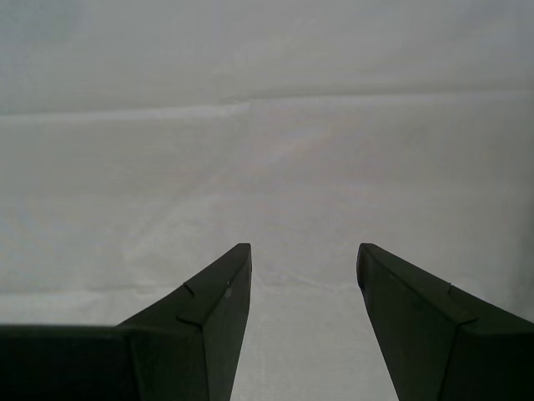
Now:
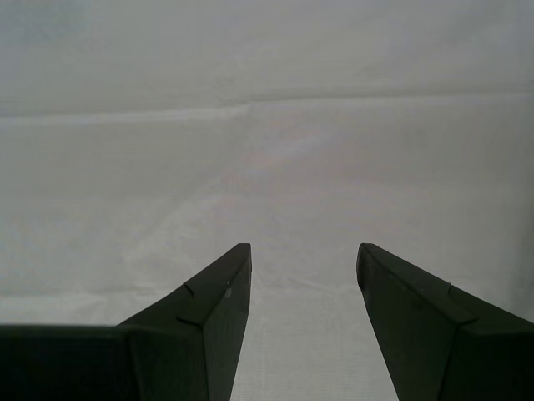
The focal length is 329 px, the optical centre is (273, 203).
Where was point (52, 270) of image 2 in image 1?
[51, 268]
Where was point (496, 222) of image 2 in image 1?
[497, 221]
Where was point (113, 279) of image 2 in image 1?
[113, 277]
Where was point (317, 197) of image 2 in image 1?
[317, 195]
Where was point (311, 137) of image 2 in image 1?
[311, 135]
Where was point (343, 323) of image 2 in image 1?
[343, 322]
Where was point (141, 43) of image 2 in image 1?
[140, 40]
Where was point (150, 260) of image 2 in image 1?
[150, 258]
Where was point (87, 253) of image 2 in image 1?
[86, 251]
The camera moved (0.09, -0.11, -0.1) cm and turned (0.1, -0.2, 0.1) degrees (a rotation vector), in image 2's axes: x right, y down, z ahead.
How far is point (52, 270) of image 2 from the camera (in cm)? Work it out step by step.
In image 1: (51, 268)
Lens distortion: small
With the camera's turn undone = (51, 268) rotated by (-0.1, 0.2, -0.1) degrees = (53, 269)
Shift in x = 53 − 52 = 1 px, too small to triangulate
Depth by eye ≈ 29.2 cm
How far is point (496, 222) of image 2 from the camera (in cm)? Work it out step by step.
In image 1: (497, 221)
Lens distortion: small
With the camera's turn undone = (497, 221) rotated by (-0.1, 0.2, -0.1) degrees = (499, 221)
Shift in x = 499 − 496 = 3 px, too small to triangulate
Depth by eye ≈ 27.8 cm
